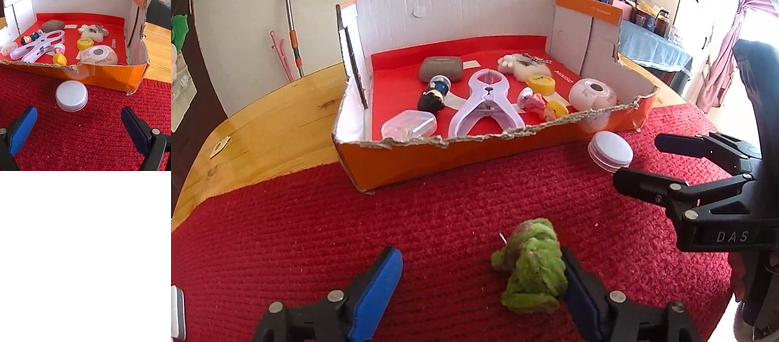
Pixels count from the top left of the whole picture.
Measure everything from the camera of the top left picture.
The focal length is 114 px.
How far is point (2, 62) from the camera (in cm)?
13.2
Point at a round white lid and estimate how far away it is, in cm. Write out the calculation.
Pixel: (71, 96)
Opposite edges: (55, 96), (88, 96)
Span in the image = 88 - 55 = 33 px
Real span: about 3.8 cm
Depth = focal length * real span / span in the image = 114 * 3.8 / 33 = 13.1 cm
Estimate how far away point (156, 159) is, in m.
0.038
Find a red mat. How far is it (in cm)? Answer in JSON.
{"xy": [98, 143], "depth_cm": 10.5}
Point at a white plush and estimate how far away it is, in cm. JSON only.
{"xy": [93, 31], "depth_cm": 22.8}
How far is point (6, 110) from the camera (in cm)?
12.9
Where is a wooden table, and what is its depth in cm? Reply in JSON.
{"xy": [169, 54], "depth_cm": 21.3}
